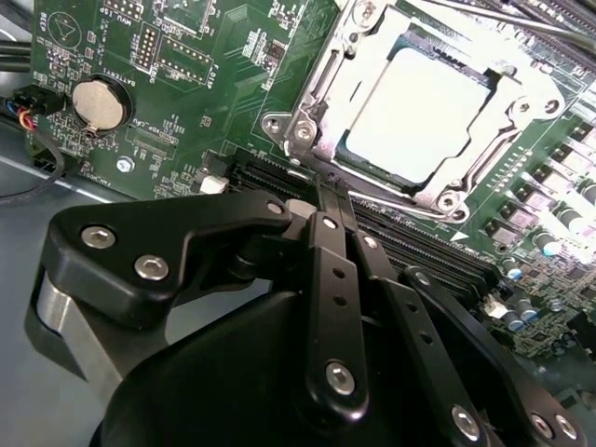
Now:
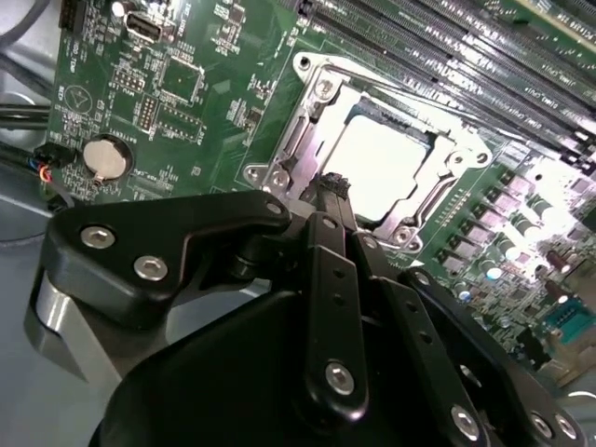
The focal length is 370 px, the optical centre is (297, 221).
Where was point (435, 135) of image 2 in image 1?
[498, 75]
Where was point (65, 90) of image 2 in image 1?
[48, 18]
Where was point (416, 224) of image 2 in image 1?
[465, 189]
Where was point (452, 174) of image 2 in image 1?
[514, 126]
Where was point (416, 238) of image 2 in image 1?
[463, 206]
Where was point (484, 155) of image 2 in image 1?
[555, 103]
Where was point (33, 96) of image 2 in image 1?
[12, 30]
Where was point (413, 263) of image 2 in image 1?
[456, 235]
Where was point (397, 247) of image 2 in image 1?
[439, 215]
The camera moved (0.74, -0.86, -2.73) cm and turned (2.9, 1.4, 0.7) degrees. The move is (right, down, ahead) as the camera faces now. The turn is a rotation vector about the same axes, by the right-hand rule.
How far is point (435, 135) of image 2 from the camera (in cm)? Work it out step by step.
Same point in image 1: (498, 75)
Lens distortion: small
With the camera's turn undone = (498, 75) rotated by (-2.9, -1.4, -0.7) degrees = (481, 96)
Disparity in x = 481 - 435 = 46 px
Pixels from centre = 481 - 297 = 184 px
Depth = (focal length * move right - pixels from centre * move ahead) / disparity = (370 * 0.74 - 184 * (-2.73)) / 46 = (273.8 - (-502.32)) / 46 = 776.12 / 46 = 16.9 cm
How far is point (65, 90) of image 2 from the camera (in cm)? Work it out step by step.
Same point in image 1: (48, 18)
Lens distortion: small
With the camera's turn undone = (48, 18) rotated by (-2.9, -1.4, -0.7) degrees = (39, 42)
Disparity in y = 42 - 90 = -48 px
Pixels from centre = 42 - 221 = -179 px
Depth = (focal length * move down - pixels from centre * move ahead) / disparity = (370 * (-0.86) - (-179) * (-2.73)) / (-48) = (-318.2 - 488.67) / (-48) = -806.87 / (-48) = 16.8 cm
